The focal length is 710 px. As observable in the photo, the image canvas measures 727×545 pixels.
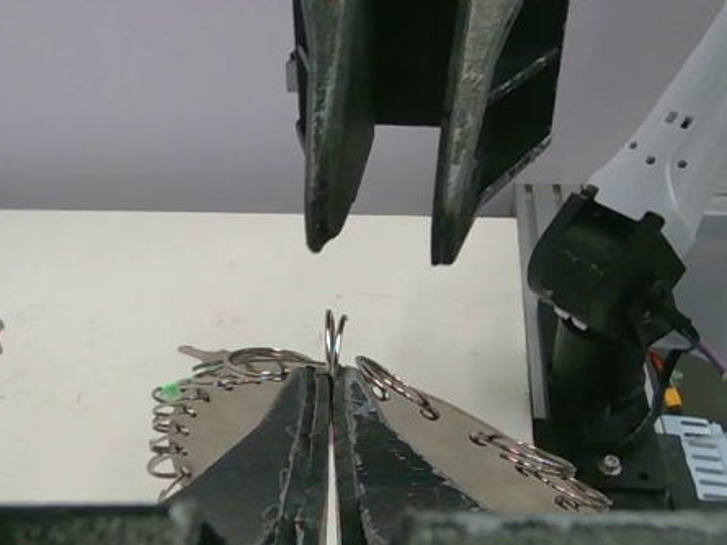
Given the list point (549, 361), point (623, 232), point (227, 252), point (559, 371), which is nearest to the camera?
point (623, 232)

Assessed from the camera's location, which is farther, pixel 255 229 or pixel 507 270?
pixel 255 229

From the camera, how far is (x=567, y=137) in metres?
0.753

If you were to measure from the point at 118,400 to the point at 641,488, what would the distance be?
37.8cm

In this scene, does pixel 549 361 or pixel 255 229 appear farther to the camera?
pixel 255 229

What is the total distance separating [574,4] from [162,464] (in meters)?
0.546

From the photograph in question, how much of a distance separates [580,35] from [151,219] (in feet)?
1.564

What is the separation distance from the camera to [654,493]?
0.446 metres

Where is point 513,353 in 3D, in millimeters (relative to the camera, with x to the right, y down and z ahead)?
(118, 64, 562)

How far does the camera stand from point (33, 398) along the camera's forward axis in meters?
0.545

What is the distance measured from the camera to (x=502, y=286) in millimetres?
635

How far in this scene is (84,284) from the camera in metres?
0.671

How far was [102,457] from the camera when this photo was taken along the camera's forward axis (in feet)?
1.617

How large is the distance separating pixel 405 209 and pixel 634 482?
1.435 feet

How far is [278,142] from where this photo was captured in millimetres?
794

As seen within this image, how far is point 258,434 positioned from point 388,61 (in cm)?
13.3

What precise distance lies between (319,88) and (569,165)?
66.6 cm

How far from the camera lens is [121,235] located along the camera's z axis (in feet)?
2.443

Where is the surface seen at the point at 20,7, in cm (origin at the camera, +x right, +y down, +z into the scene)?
(-36.4, -28.1, 74.4)

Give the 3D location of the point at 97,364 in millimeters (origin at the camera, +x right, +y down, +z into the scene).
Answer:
(-220, 76, 576)

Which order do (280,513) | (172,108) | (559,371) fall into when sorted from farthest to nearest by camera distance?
(172,108) > (559,371) > (280,513)

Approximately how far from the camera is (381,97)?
0.682ft

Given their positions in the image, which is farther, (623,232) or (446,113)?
(623,232)
